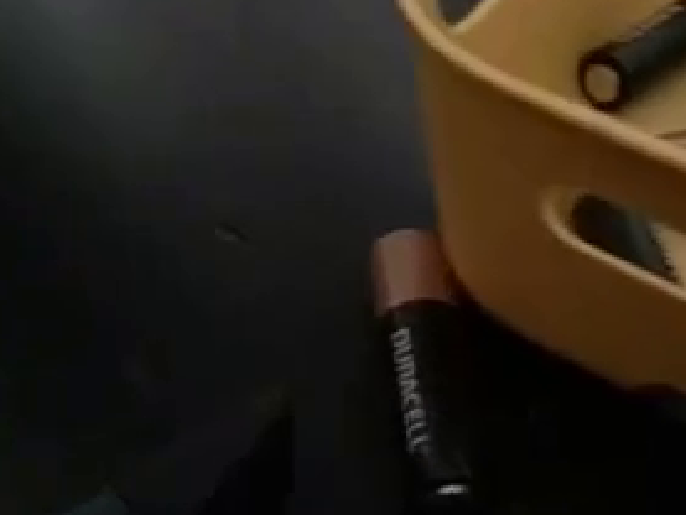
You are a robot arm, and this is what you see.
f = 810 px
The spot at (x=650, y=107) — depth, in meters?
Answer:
0.181
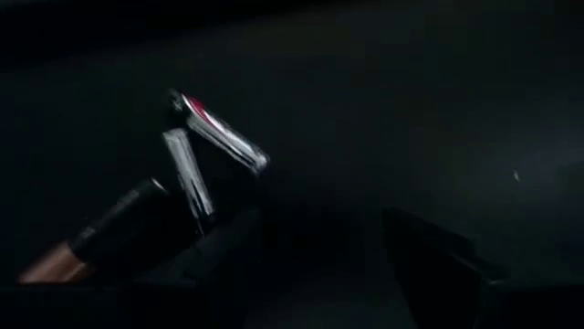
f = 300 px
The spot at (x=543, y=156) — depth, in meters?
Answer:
0.140
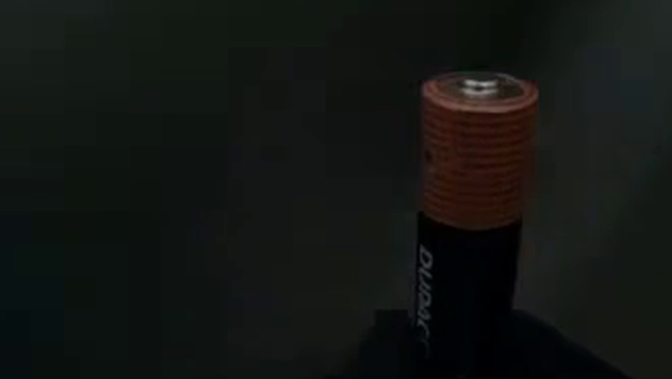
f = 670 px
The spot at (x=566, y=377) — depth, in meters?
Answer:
0.075
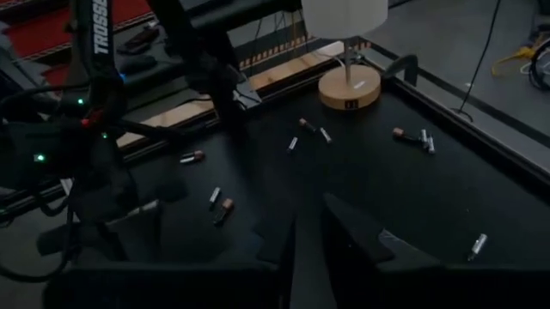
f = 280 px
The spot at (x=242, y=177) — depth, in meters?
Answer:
0.557
